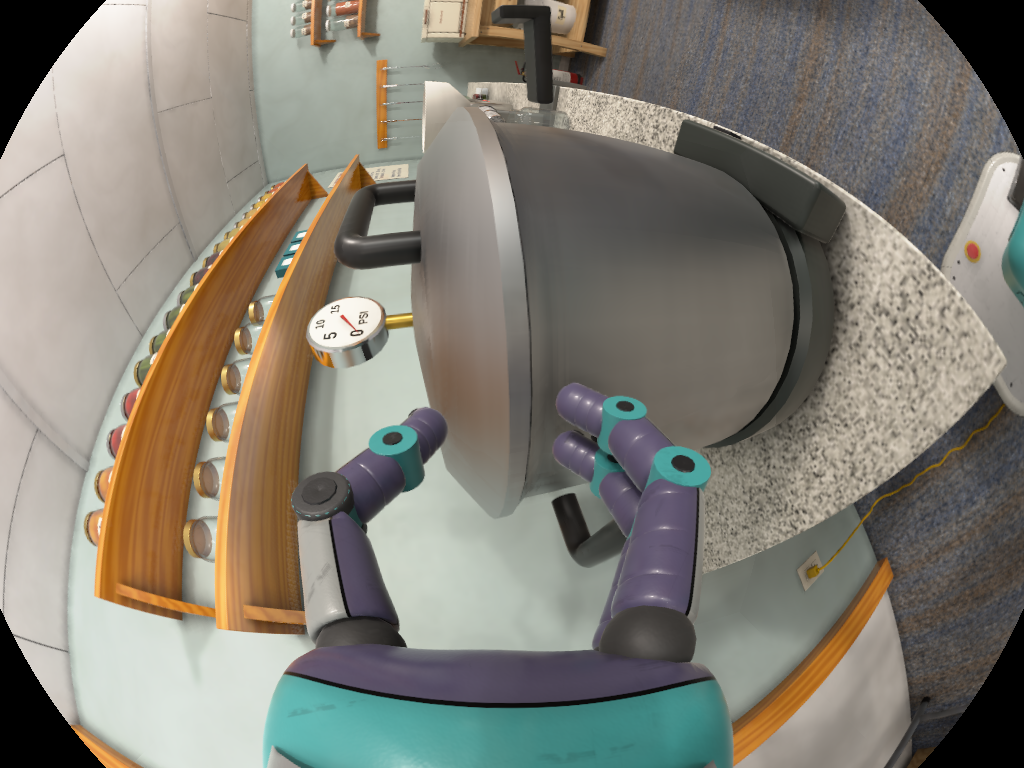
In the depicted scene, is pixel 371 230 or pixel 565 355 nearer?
pixel 565 355

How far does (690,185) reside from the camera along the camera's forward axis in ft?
0.527

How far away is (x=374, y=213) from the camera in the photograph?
1462 millimetres

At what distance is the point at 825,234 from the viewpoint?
0.558 feet

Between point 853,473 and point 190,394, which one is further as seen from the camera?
point 190,394

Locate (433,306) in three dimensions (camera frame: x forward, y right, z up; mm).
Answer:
(145, -35, 34)

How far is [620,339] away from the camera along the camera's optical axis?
144 millimetres

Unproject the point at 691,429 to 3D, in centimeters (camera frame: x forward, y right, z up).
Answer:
(19.8, 11.7, -3.0)

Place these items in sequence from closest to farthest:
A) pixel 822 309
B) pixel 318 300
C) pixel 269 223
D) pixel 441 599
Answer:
1. pixel 822 309
2. pixel 441 599
3. pixel 318 300
4. pixel 269 223

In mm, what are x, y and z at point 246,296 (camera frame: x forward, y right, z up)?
(919, -953, 314)

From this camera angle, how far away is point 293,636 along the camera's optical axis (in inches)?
15.75

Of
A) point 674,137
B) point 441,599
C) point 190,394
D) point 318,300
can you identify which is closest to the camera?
point 674,137

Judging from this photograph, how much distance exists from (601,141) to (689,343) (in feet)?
0.434

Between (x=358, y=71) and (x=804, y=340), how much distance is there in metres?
2.954

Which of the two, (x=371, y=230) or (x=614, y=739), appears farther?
(x=371, y=230)

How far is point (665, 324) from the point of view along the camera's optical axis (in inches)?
5.84

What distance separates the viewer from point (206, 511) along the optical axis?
0.501 metres

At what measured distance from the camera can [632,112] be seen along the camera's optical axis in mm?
381

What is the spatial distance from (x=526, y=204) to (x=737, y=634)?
2.778 ft

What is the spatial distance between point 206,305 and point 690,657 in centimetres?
113.5

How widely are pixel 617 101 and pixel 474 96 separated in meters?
1.090

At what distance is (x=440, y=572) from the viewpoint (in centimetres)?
53.8

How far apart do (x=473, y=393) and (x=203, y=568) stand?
799 mm
